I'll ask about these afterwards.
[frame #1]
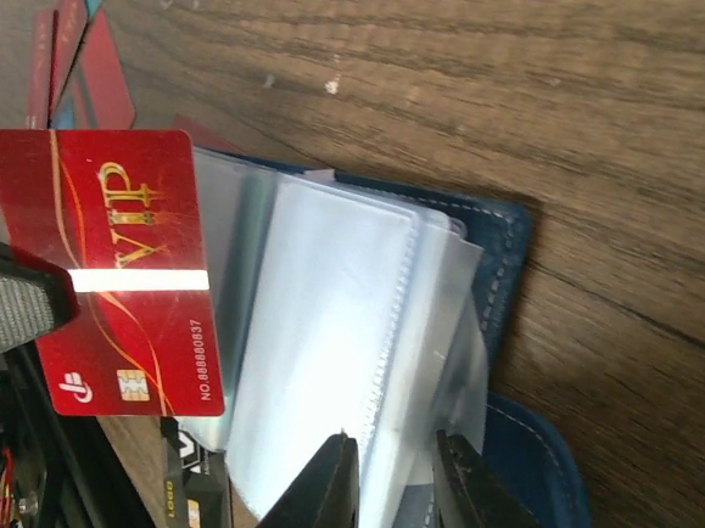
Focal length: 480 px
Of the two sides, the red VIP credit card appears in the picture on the left.
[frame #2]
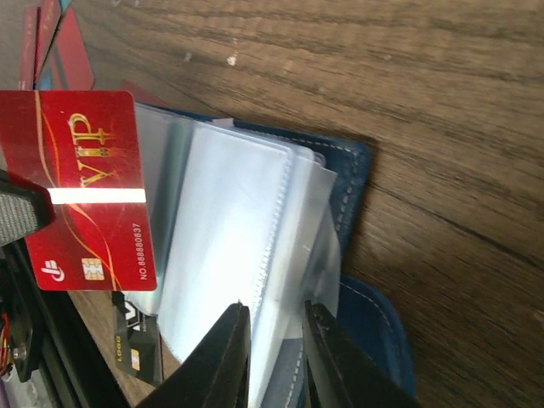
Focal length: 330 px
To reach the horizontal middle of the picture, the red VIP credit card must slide right.
